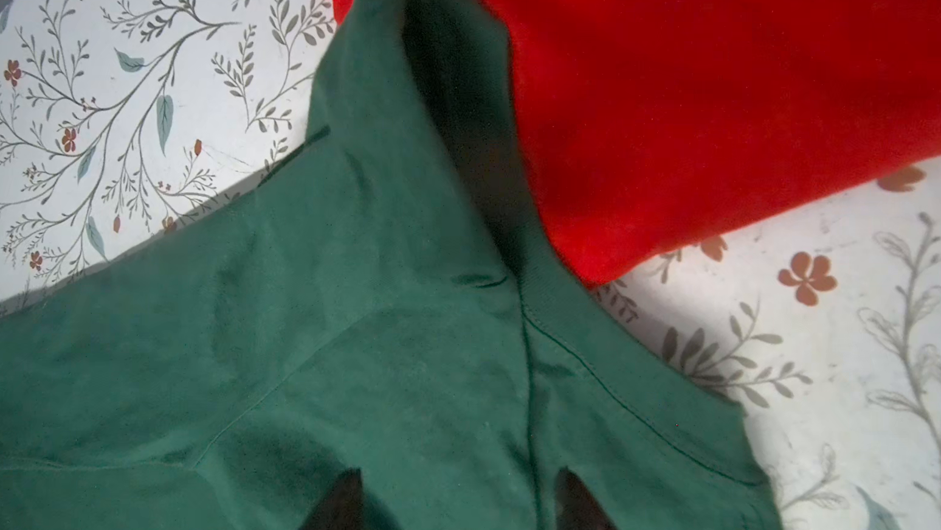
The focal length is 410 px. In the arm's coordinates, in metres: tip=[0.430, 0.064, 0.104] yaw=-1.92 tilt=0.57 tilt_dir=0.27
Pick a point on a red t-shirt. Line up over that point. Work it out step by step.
Red t-shirt: at (717, 64)
Spot straight below the gripper: (520, 390)
Error right in the picture ~ 0.063 m
Error up in the picture ~ 0.103 m
Picture right, in the arm's axes = (cos(yaw), sin(yaw)) = (cos(-1.92), sin(-1.92)) = (-0.342, -0.940)
Picture up, in the arm's axes = (-sin(yaw), cos(yaw)) = (0.940, -0.342)
Move = error right * picture right + error up * picture up = 0.063 * (-0.342, -0.940) + 0.103 * (0.940, -0.342) = (0.075, -0.094) m
New position = tip + move = (0.430, 0.064) + (0.075, -0.094) = (0.505, -0.030) m
Length of the move = sqrt(0.075**2 + (-0.094)**2) = 0.120 m
Lined up already (within 0.02 m)? 0.120 >= 0.02, so no
